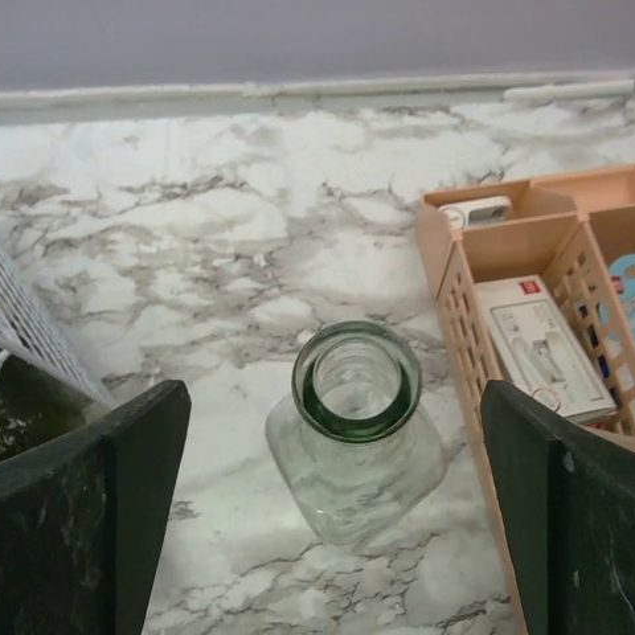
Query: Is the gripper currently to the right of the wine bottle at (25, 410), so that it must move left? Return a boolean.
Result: True
